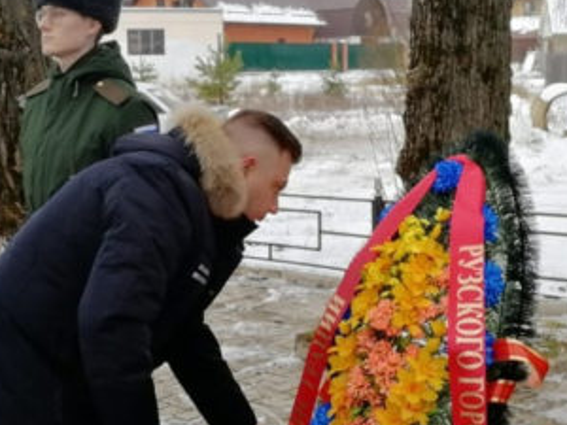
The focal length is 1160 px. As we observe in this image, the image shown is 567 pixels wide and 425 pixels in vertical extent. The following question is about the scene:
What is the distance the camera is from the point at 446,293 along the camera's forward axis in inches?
131

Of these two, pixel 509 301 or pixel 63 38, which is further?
pixel 63 38

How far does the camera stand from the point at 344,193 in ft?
57.5

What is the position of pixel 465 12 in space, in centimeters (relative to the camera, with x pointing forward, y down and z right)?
(678, -116, 106)

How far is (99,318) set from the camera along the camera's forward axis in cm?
254

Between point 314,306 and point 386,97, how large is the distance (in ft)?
24.5

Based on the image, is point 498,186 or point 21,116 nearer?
point 498,186

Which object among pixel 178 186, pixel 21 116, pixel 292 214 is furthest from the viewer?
pixel 292 214

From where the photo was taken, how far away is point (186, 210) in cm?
273

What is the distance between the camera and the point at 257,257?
1237 centimetres

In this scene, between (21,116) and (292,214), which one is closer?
(21,116)

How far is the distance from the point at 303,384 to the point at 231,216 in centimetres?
87

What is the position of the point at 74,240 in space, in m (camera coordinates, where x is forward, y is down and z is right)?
(2.73, 0.07, -0.49)

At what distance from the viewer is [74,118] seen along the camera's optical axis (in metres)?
4.19

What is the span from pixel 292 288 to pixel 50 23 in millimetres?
6738

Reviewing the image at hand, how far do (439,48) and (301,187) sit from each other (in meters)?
11.5

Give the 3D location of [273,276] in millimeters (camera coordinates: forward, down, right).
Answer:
(11315, 627, -100)

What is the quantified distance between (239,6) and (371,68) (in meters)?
41.1

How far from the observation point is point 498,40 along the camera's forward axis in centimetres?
688

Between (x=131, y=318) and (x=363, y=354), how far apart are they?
3.46 ft

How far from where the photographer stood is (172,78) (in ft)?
137

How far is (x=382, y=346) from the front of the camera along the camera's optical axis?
3387 mm

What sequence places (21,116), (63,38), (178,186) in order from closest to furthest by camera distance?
(178,186) < (63,38) < (21,116)
